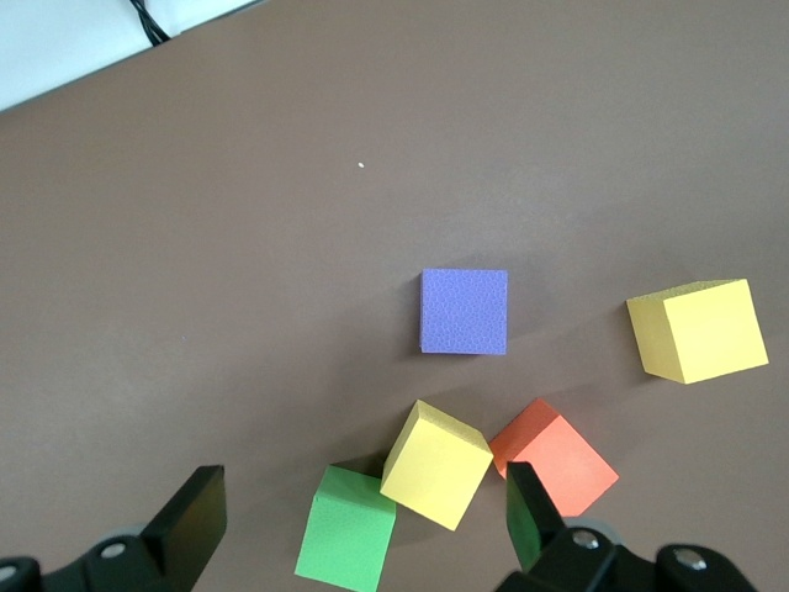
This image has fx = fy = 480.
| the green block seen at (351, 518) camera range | 343 mm |
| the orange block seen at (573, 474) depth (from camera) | 339 mm |
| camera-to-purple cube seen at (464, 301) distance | 340 mm |
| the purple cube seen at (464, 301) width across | 60 mm |
